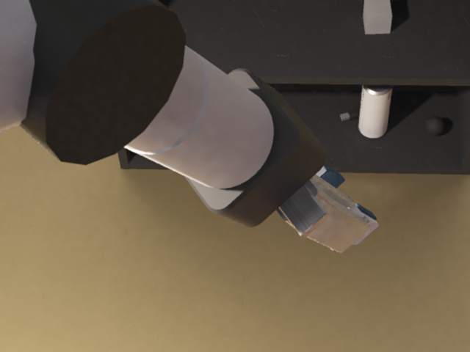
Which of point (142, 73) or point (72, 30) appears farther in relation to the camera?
point (142, 73)

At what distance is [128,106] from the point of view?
1.216 ft

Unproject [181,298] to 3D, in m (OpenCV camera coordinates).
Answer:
(-0.092, 0.211, 1.833)

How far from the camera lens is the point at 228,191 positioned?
49.1 centimetres

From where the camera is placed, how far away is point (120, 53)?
0.349 metres

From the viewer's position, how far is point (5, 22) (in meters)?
0.333

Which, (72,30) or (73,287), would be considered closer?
(72,30)

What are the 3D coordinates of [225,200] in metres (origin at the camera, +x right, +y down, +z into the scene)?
(-0.005, 0.011, 0.491)

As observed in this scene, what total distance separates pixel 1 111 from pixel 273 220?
1.595m

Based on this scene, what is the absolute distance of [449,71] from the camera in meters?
1.758

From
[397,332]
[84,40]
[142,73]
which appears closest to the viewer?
[84,40]

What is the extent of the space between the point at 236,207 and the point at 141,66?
144 millimetres

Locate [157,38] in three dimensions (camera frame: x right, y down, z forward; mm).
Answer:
(-26, -47, 360)

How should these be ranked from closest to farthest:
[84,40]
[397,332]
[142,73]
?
[84,40] < [142,73] < [397,332]

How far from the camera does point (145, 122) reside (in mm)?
385

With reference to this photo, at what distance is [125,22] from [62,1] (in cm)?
2.1

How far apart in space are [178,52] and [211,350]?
56.65 inches

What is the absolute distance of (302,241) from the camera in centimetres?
189.1

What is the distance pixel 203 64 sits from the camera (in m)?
0.432

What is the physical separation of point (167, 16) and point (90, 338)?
1.492 metres

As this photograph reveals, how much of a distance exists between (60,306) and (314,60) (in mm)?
607

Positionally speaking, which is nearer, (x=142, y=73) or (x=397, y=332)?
(x=142, y=73)

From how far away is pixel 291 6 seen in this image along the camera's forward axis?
1.857m
